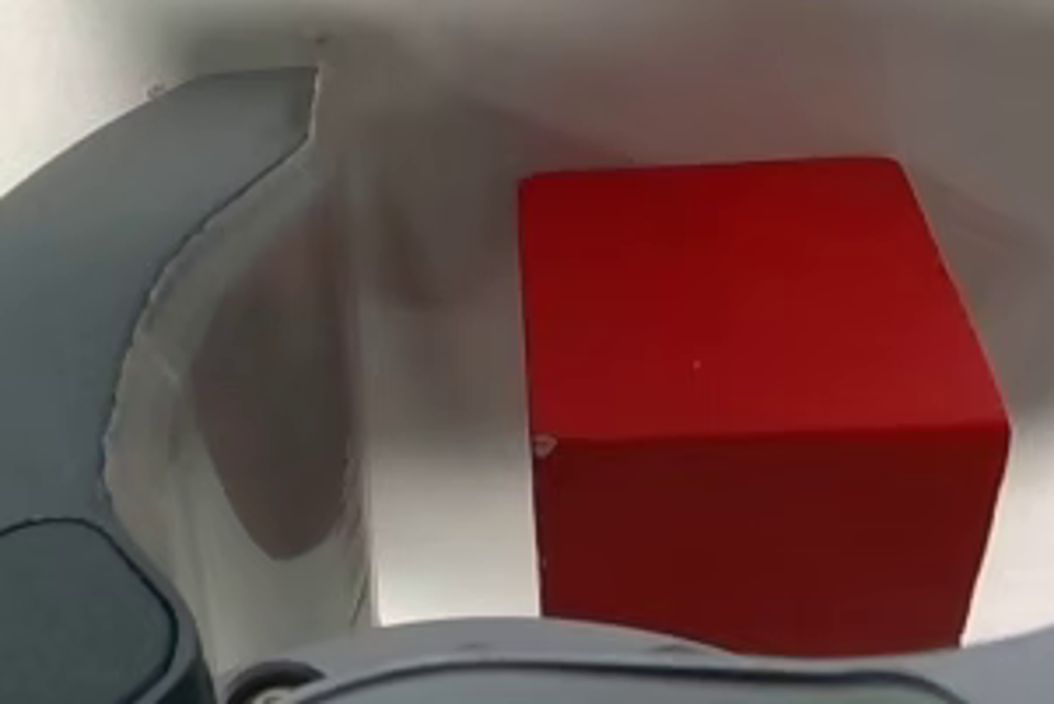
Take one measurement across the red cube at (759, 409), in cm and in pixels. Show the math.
Actual size ≈ 3.9 cm
Endpoints: (532, 421), (1000, 398)
Size in pixels = √((1000 - 532)² + (421 - 398)²) = 469 px
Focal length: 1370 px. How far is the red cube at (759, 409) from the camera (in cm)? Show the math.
Distance = focal length · actual size / size in pixels = 1370 · 3.9 / 469 = 11.4 cm
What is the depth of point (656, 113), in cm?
14.4
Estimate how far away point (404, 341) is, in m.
0.166
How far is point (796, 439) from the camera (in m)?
0.112
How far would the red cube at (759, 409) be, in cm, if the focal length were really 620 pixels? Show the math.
Distance = focal length · actual size / size in pixels = 620 · 3.9 / 469 = 5.2 cm
